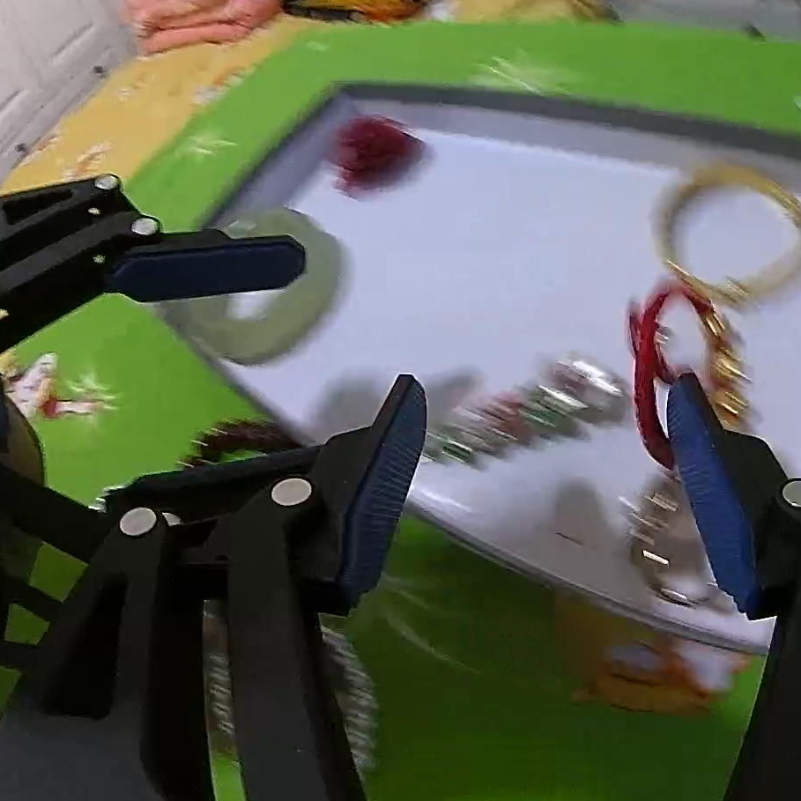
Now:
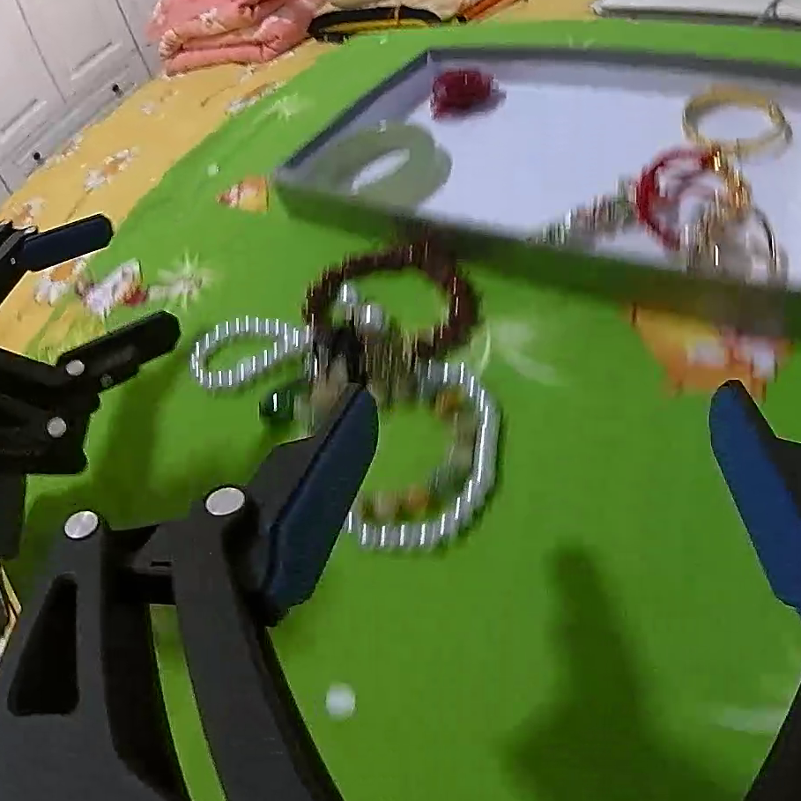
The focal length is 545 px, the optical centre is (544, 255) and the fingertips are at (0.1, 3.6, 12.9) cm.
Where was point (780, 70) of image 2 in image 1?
[800, 144]
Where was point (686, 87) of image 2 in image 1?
[672, 157]
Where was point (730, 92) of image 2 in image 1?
[733, 171]
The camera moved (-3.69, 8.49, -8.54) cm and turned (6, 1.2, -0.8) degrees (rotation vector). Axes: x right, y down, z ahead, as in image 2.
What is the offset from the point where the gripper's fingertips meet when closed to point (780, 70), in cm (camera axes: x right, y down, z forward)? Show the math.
In image 1: (800, 144)
Lens distortion: too large to triangulate
Estimated depth ≈ 27.5 cm
Right of the camera ≈ 13.3 cm
Down from the camera ≈ -10.5 cm
Offset = (right, down, depth) - fingertips = (13.3, -10.5, 27.5) - (0.1, 3.6, 12.9) = (13.2, -14.1, 14.6) cm
Would closing now pinch that exact spot? no
